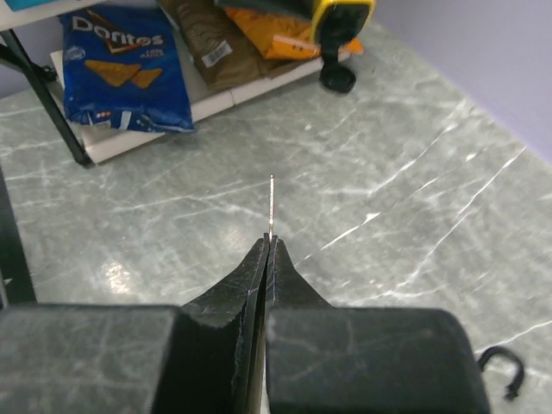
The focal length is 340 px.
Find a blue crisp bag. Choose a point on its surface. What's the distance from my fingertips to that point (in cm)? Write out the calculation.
Where the fingertips would meet: at (270, 247), depth ~ 14.9 cm
Blue crisp bag: at (122, 64), depth ~ 50.6 cm
Forward = object depth - fingertip depth = 50.6 - 14.9 = 35.7 cm
Right of the fingertips ~ -23.6 cm
Down from the fingertips ~ -23.1 cm
Total distance = sqrt(forward**2 + right**2 + down**2) = sqrt(35.7**2 + (-23.6)**2 + (-23.1)**2) = 48.6 cm
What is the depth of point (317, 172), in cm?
49.9
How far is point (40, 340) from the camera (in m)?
0.032
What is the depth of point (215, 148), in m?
0.518
